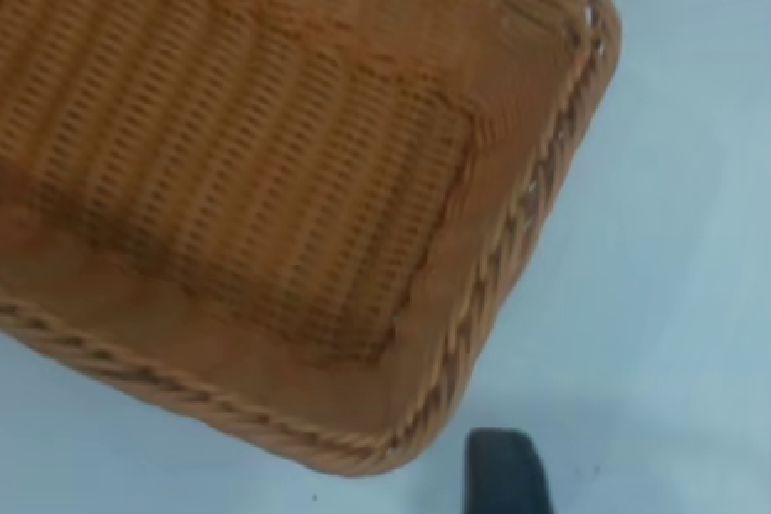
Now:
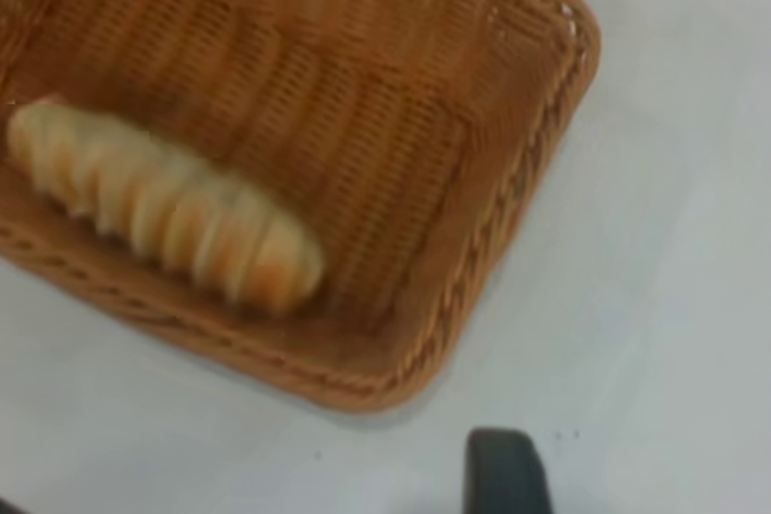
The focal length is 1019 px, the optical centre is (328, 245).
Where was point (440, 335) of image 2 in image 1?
[446, 381]
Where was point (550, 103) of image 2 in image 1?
[563, 107]
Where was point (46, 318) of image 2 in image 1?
[10, 350]
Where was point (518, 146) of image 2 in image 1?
[529, 159]
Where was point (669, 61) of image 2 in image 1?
[696, 36]
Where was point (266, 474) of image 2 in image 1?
out of view
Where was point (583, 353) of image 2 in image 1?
[606, 372]
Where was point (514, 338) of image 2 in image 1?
[529, 357]
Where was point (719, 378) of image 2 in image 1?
[759, 396]
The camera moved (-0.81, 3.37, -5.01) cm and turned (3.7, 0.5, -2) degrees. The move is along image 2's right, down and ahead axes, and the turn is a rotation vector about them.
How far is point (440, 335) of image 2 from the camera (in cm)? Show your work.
Match in image 1: (446, 381)
Lens distortion: small
Without the rotation = (446, 381) rotated by (-3.7, -0.5, 2) degrees = (432, 452)
Shift in y = 452 - 335 = 117 px
Pixels from centre = 452 - 245 = 207 px
Depth = (focal length * move down - pixels from centre * move ahead) / shift = (1019 * 3.37 - 207 * (-5.01)) / 117 = (3434.03 - (-1037.07)) / 117 = 4471.1 / 117 = 38.2 cm
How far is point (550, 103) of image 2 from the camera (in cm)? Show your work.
Match in image 1: (563, 107)
Lens distortion: small
Without the rotation = (563, 107) rotated by (-3.7, -0.5, 2) degrees = (556, 182)
Shift in y = 182 - 103 = 79 px
Pixels from centre = 182 - 245 = -63 px
Depth = (focal length * move down - pixels from centre * move ahead) / shift = (1019 * 3.37 - (-63) * (-5.01)) / 79 = (3434.03 - 315.63) / 79 = 3118.4 / 79 = 39.5 cm
